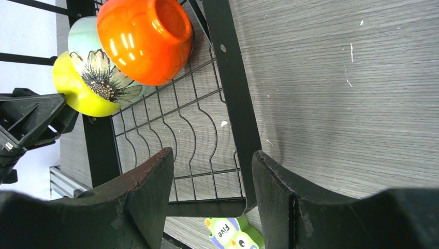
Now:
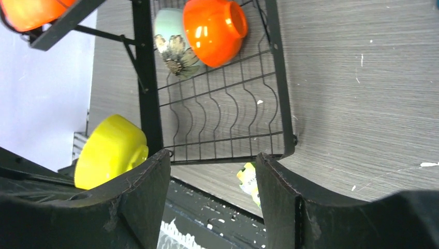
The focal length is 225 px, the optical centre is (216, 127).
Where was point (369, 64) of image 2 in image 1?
[364, 56]
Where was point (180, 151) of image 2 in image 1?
hidden
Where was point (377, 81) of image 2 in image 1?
[378, 81]
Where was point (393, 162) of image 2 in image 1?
hidden
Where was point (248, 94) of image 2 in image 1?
[207, 114]
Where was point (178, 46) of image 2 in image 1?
[101, 64]
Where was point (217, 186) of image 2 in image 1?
[187, 233]
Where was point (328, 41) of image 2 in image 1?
[300, 31]
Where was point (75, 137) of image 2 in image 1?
[51, 172]
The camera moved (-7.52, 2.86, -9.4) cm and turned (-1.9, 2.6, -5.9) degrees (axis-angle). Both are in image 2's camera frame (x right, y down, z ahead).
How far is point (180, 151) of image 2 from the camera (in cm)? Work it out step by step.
In image 1: hidden, so can't triangulate
Depth by eye ~ 48.3 cm
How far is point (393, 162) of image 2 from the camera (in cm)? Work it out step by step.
In image 1: hidden, so can't triangulate
Depth by eye ~ 27.4 cm
